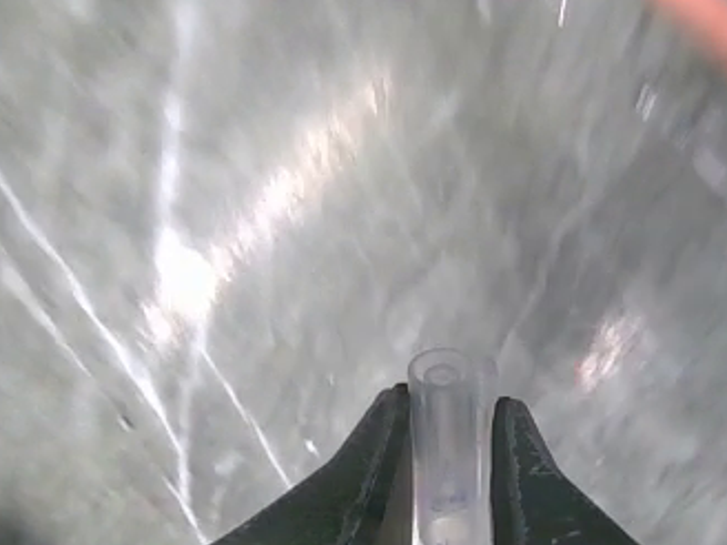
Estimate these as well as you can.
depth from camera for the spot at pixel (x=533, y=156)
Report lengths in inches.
8.3 inches
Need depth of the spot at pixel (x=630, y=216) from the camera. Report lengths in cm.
21.0 centimetres
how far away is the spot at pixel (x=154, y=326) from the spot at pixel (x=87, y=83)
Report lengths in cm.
6.3 centimetres
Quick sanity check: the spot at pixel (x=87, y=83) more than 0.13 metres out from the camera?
yep
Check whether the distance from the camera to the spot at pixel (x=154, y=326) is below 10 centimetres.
nope
